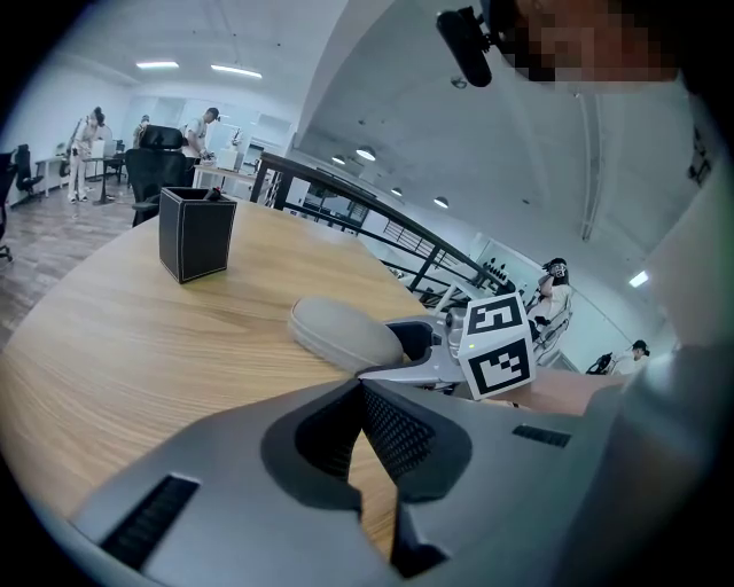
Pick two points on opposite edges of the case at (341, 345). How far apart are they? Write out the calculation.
True size ≈ 7.6 cm
Opposite edges: (332, 364), (359, 311)
Size in the image = sqrt((359 - 332)^2 + (364 - 311)^2) = 59 px
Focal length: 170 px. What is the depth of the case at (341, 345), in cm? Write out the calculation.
Depth = focal length * true size / size in the image = 170 * 7.6 / 59 = 21.9 cm
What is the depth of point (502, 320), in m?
0.14
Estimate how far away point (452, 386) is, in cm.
16.3
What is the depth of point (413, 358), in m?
0.26
